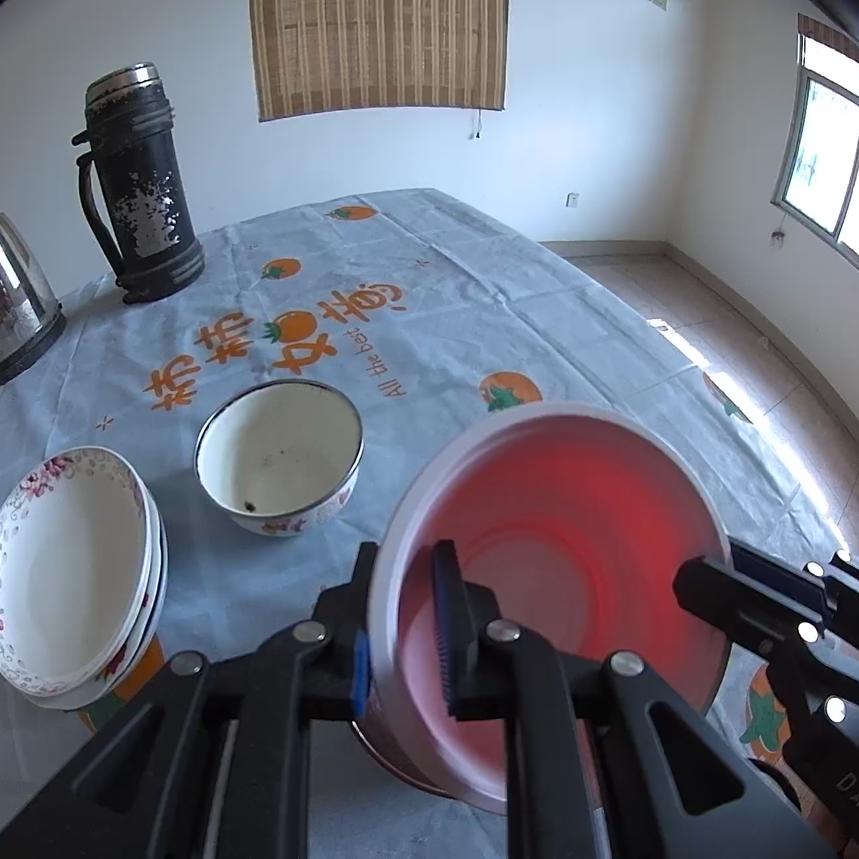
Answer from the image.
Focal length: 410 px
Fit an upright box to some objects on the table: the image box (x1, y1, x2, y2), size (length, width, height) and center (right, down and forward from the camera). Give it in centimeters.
1. white enamel bowl: [195, 379, 363, 537], [10.6, 10.5, 4.7], [-9.5, 2.2, 24.5] cm

